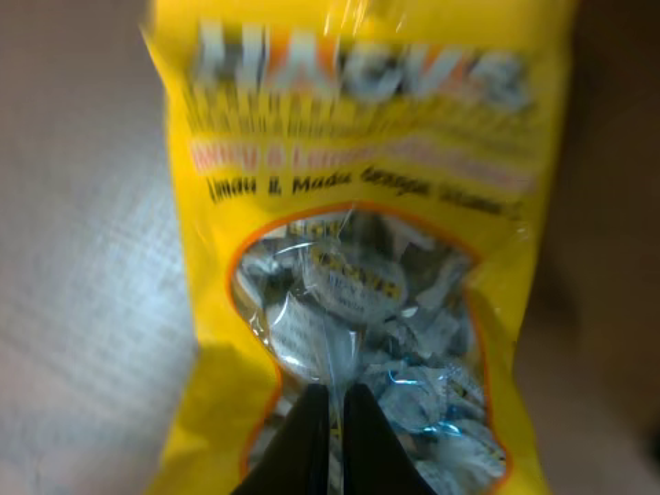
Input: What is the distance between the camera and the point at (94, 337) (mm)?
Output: 157 mm
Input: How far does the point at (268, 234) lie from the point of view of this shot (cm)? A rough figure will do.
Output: 11 cm
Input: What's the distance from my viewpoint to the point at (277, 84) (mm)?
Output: 109 mm
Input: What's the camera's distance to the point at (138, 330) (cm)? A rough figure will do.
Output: 16 cm
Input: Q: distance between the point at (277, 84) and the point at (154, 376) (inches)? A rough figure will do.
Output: 4 in
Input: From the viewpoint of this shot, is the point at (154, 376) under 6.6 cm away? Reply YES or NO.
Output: NO
